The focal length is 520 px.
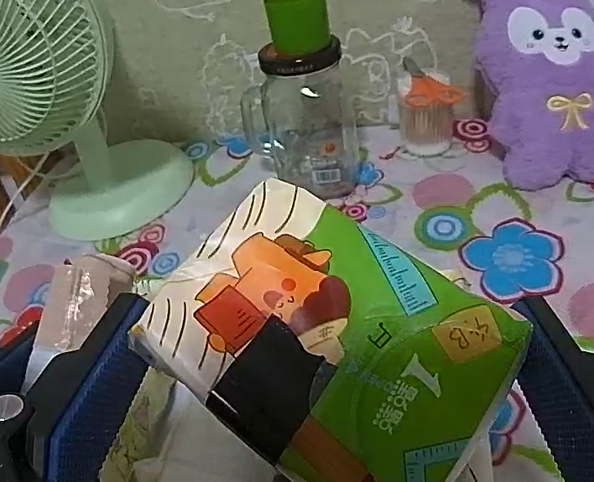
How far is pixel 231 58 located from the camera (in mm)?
548

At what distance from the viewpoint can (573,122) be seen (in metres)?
0.394

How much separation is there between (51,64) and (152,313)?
31.9 cm

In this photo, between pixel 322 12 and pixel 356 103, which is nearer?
pixel 322 12

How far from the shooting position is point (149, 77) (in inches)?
22.62

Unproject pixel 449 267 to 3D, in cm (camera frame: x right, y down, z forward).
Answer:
(11.5, 2.2, 38.3)

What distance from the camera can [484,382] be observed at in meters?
0.093

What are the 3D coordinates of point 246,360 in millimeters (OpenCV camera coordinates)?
(-10, 24, 99)

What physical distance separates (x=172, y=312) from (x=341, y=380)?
0.037 m

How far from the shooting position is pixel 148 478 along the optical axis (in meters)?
0.254

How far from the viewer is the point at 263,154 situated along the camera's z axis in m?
0.562

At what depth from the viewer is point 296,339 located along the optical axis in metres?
0.102

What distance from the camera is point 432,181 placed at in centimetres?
46.9

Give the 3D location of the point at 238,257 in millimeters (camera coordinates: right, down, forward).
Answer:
(-13, 4, 112)

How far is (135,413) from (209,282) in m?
0.210

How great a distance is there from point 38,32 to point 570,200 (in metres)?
0.456

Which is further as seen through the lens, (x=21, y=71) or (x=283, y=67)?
(x=283, y=67)

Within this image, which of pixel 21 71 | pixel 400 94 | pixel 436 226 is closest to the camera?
pixel 21 71

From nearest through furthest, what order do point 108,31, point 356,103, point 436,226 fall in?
point 108,31
point 436,226
point 356,103

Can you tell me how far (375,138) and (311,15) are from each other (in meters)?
0.195

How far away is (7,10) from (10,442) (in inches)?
13.52

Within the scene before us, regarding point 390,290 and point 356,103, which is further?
point 356,103

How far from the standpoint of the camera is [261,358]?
3.93 inches
